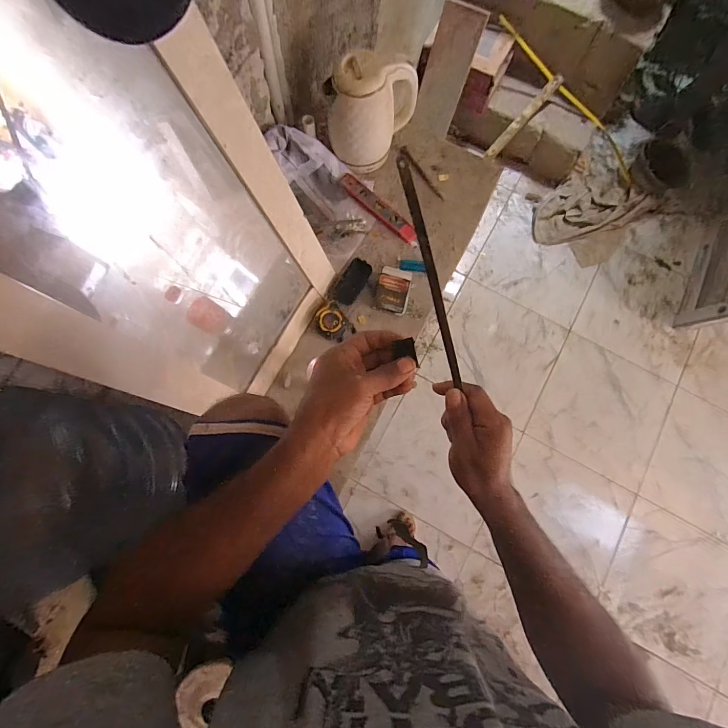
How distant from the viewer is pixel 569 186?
167.1 centimetres

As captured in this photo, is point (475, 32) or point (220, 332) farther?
point (475, 32)

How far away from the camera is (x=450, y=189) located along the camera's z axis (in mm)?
907

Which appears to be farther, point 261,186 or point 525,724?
point 261,186

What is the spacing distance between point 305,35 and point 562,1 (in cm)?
117.6

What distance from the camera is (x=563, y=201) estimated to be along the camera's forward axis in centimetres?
164.7

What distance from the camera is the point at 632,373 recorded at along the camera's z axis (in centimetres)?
154.1

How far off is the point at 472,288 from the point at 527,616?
1.38 m

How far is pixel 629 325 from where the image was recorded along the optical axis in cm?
158.7

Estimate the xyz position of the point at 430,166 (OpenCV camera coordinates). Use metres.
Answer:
(0.166, -0.490, 0.922)

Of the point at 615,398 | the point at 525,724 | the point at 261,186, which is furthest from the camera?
the point at 615,398

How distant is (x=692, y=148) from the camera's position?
1741mm

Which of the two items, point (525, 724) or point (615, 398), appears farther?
point (615, 398)

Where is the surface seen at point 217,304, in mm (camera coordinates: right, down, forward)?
(-306, -123, 774)

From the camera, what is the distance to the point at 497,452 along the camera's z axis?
363 millimetres

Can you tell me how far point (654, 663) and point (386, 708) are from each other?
5.708ft

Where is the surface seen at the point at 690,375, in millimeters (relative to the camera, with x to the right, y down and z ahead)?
(1349, 45, 1536)

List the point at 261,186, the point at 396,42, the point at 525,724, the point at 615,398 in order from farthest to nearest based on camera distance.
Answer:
1. the point at 615,398
2. the point at 396,42
3. the point at 261,186
4. the point at 525,724

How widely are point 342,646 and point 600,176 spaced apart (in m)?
2.05

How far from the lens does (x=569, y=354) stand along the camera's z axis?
61.27 inches

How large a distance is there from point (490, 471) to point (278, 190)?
51.4 centimetres

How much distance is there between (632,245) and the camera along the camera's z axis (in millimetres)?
1632

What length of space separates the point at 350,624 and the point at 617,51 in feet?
6.56
